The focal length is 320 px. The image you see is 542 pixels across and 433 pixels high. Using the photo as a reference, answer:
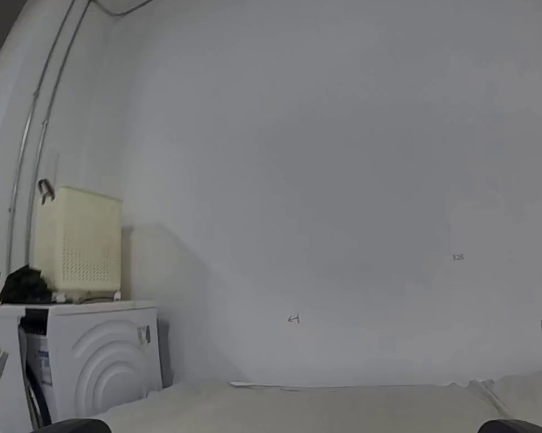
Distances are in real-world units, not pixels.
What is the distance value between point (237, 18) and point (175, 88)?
0.564 m

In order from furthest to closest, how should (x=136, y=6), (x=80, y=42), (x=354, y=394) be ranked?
(x=136, y=6), (x=80, y=42), (x=354, y=394)

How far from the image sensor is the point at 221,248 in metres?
1.382

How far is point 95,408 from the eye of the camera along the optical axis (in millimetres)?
846

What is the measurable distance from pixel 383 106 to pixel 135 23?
2104 mm

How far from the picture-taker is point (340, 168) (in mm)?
1258

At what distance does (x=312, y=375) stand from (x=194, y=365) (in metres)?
0.556

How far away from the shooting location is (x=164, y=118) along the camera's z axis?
1698 mm

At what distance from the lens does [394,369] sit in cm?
100.4

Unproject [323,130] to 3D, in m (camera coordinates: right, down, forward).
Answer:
(0.218, -0.370, 1.321)

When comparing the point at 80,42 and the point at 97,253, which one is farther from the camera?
the point at 80,42

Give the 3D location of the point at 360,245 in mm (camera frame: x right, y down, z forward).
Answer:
(338, 105, 1162)

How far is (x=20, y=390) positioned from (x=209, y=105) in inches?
58.04

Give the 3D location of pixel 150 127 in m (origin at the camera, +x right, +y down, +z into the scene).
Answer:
(-0.686, -0.527, 1.726)

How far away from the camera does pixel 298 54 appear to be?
4.800 ft

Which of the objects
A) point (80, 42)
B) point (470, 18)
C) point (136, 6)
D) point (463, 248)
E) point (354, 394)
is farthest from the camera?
point (136, 6)

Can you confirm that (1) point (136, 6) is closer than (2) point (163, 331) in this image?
No

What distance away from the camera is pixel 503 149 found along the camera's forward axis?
102.5 centimetres

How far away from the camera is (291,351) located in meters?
1.168

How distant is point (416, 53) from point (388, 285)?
3.416 ft

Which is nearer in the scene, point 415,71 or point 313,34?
point 415,71

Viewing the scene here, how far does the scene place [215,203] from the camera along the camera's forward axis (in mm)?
1440

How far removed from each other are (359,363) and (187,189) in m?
1.099
